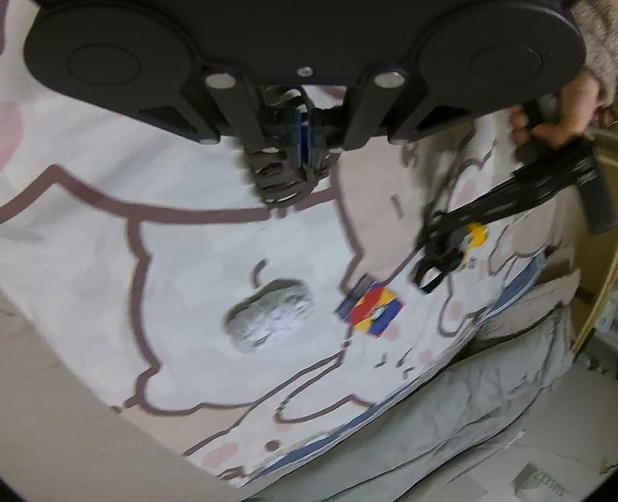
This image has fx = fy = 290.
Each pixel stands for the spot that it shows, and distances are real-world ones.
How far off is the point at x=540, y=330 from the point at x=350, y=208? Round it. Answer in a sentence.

The vector from the point at x=350, y=208 to the point at x=540, y=330 has a length of 0.73 metres.

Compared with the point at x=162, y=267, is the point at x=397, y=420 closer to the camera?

No

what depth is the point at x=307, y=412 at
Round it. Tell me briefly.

The depth of the point at x=307, y=412 is 0.37 metres.

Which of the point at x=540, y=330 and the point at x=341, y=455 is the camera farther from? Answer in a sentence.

Depth comparison of the point at x=540, y=330 and the point at x=341, y=455: the farther is the point at x=540, y=330.

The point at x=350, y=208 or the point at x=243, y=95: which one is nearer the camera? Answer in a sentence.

Out of the point at x=350, y=208 and the point at x=243, y=95, closest to the camera is the point at x=243, y=95.

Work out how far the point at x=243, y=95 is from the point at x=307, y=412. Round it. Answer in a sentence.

A straight line from the point at x=243, y=95 to the point at x=307, y=412 would be 0.43 metres long.

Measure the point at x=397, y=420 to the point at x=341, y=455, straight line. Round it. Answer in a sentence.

The actual distance between the point at x=397, y=420 and the point at x=341, y=455 is close to 0.15 metres.

